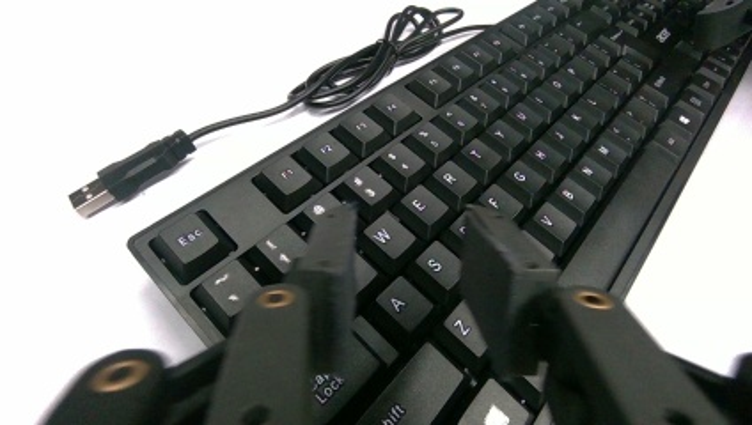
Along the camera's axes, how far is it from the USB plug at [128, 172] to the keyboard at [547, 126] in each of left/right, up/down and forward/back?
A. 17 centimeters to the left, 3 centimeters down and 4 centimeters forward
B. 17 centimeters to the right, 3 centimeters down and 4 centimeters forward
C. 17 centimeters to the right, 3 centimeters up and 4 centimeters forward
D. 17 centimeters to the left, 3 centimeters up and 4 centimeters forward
C. 17 centimeters to the right, 3 centimeters up and 4 centimeters forward
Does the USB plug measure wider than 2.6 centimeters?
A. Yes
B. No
B. No
